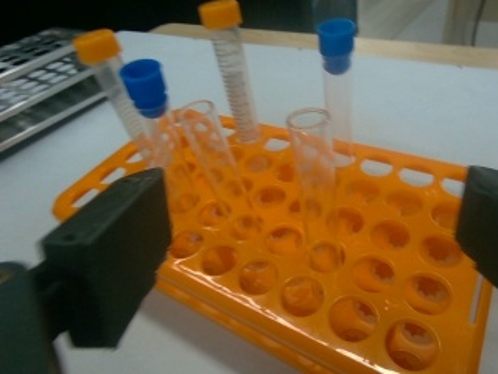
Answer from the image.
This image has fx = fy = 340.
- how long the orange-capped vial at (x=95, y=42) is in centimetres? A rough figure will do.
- 2 centimeters
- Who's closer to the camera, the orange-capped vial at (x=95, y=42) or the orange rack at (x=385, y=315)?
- the orange rack
